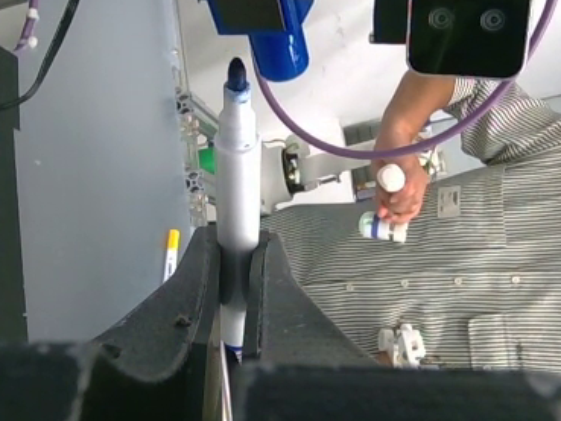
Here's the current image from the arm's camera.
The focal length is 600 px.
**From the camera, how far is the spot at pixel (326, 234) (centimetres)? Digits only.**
111.1

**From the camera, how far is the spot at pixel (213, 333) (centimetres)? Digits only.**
8.4

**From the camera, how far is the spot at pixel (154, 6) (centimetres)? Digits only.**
84.8

